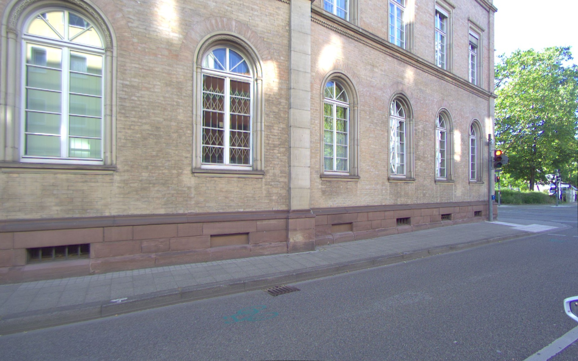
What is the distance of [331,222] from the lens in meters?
8.14

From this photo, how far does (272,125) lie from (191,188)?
2259 millimetres

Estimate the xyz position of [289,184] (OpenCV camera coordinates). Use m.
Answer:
(-0.05, 0.05, 6.92)

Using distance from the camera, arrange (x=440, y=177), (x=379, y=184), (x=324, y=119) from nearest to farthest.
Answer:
(x=324, y=119) < (x=379, y=184) < (x=440, y=177)

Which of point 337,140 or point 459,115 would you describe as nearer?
point 337,140

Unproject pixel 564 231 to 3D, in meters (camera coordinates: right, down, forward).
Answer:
(10.10, 1.72, 10.97)

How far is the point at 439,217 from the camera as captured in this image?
11.8 metres

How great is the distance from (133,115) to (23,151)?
1.80 m

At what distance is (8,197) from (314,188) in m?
5.92

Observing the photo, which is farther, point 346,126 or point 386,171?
point 386,171

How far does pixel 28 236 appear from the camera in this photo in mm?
4676

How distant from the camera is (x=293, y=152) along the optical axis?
22.8ft

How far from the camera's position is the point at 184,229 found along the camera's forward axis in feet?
19.0

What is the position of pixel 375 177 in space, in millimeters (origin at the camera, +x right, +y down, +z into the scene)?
(2650, -153, 9347)

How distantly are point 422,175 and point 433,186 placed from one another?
94 centimetres

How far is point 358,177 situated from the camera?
8.84 metres

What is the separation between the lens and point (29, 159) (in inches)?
193

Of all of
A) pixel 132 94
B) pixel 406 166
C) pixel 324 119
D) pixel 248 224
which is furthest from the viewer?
pixel 406 166

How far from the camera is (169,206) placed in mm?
5749

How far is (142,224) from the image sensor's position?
543cm

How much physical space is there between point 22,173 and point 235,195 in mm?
3531

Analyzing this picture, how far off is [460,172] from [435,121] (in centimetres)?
263
